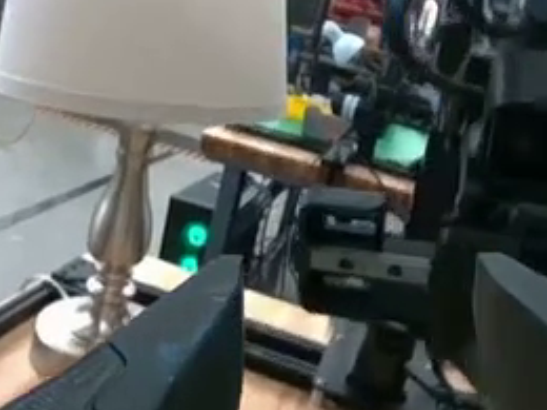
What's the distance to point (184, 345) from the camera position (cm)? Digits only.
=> 7.4
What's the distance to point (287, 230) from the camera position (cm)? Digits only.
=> 266.8
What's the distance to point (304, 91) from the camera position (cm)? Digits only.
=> 241.6
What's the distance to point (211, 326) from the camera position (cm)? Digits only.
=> 8.0
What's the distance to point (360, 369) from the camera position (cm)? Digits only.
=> 72.0
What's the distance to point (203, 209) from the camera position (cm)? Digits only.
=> 231.2
